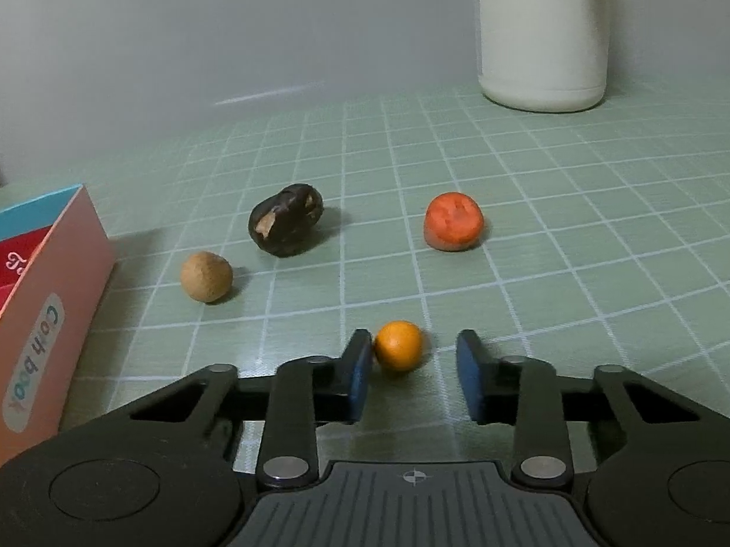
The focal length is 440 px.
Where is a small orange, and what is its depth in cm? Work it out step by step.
Pixel: (397, 344)
Edges: (394, 370), (402, 320)
Span in pixels = √((402 - 394)² + (370 - 320)²) = 51 px
Real span ≈ 2.0 cm
Depth = focal length · real span / span in pixels = 440 · 2.0 / 51 = 17.3 cm
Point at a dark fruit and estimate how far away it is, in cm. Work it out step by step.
Pixel: (283, 220)
Edges: (268, 251), (300, 184)
Span in pixels = √((300 - 268)² + (251 - 184)²) = 74 px
Real span ≈ 4.0 cm
Depth = focal length · real span / span in pixels = 440 · 4.0 / 74 = 23.8 cm
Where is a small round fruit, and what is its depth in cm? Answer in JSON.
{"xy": [204, 273], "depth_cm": 19.5}
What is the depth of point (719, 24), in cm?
44.6
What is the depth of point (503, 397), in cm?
9.5
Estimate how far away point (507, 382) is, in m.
0.099
